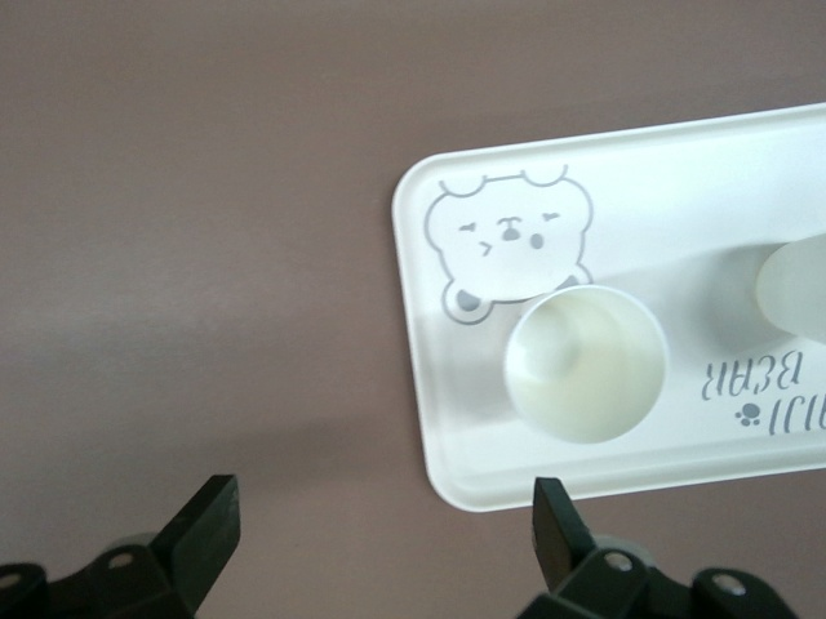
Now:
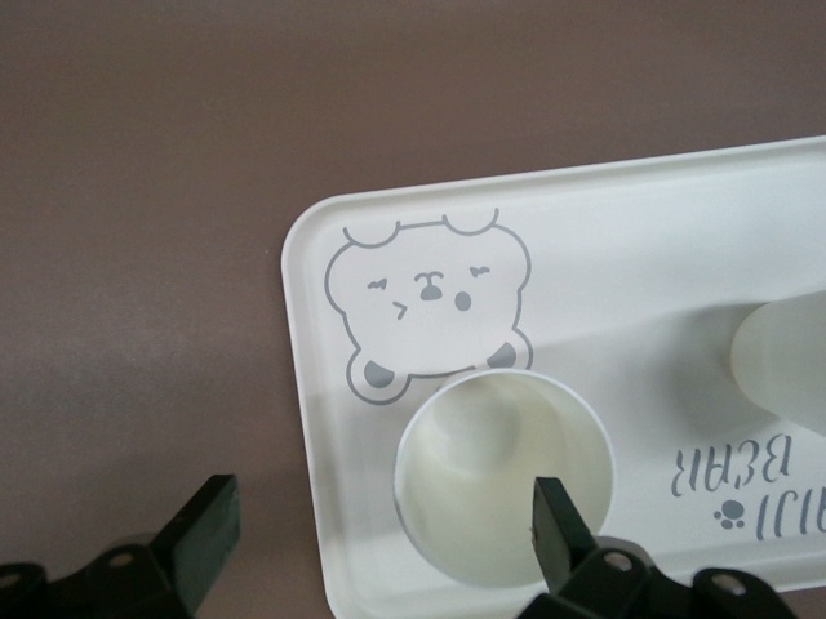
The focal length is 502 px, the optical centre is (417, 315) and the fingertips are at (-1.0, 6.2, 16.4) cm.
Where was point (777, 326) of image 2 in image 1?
[795, 262]
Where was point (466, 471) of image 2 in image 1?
[538, 378]
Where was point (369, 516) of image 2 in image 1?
[459, 412]
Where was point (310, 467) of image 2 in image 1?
[415, 373]
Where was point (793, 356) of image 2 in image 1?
[807, 283]
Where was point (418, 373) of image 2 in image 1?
[500, 299]
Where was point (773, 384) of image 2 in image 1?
[792, 309]
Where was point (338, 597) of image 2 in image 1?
[436, 473]
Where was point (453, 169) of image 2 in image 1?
[529, 131]
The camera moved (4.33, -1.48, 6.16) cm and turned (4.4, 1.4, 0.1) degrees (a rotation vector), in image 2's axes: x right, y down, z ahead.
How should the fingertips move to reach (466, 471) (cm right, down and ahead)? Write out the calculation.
Same point in image 1: (538, 378)
Lens distortion: small
Corrected for the turn = (538, 378) rotated by (-4.4, -1.4, -0.1) degrees = (527, 417)
Shift in x = 527 − 466 = 61 px
Pixels from centre = 527 − 417 = 110 px
Depth = (focal length × move right − pixels from centre × move ahead) ÷ shift = (502 × 4.33 − 110 × 6.16) ÷ 61 = (2173.66 − 677.6) ÷ 61 = 1496.06 ÷ 61 = 24.5 cm
Right of the camera = (x − centre x) × depth ÷ focal length = (466 − 417) × 24.5 ÷ 502 = 2.4 cm
Down from the camera = (y − centre y) × depth ÷ focal length = (471 − 315) × 24.5 ÷ 502 = 7.6 cm
Offset = (right, down, depth) − fingertips = (2.4, 7.6, 24.5) − (-1.0, 6.2, 16.4) = (3.4, 1.4, 8.1) cm
Would the fingertips close on that exact spot? no
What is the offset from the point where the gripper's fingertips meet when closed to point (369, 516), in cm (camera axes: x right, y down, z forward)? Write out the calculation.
Same point in image 1: (459, 412)
Lens distortion: small
Corrected for the turn = (459, 412) rotated by (-4.4, -1.4, -0.1) degrees = (448, 452)
Shift in x = 448 − 369 = 79 px
Pixels from centre = 448 − 417 = 31 px
Depth = (focal length × move right − pixels from centre × move ahead) ÷ shift = (502 × 4.33 − 31 × 6.16) ÷ 79 = (2173.66 − 190.96) ÷ 79 = 1982.7 ÷ 79 = 25.1 cm
Right of the camera = (x − centre x) × depth ÷ focal length = (369 − 417) × 25.1 ÷ 502 = -2.4 cm
Down from the camera = (y − centre y) × depth ÷ focal length = (516 − 315) × 25.1 ÷ 502 = 10.1 cm
Offset = (right, down, depth) − fingertips = (-2.4, 10.1, 25.1) − (-1.0, 6.2, 16.4) = (-1.4, 3.9, 8.7) cm
Would the fingertips close on that exact spot? no
